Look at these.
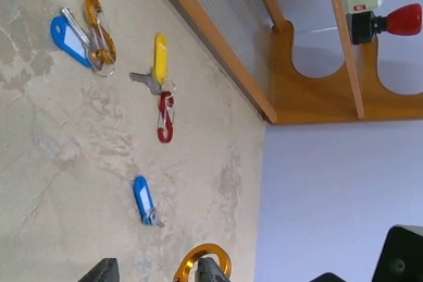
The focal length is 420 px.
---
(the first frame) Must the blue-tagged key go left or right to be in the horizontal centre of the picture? right
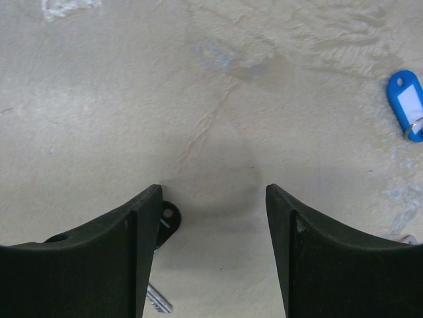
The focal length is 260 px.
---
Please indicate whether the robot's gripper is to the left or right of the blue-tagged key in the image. left
